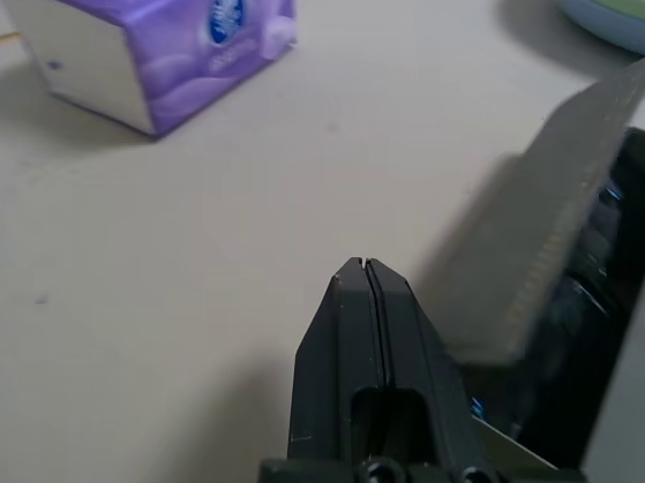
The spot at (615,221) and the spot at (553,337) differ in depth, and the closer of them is the spot at (553,337).
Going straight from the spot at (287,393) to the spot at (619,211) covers 13.2 centimetres.
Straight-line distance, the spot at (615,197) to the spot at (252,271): 13.7 centimetres.
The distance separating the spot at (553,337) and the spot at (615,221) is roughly 5.9 centimetres.
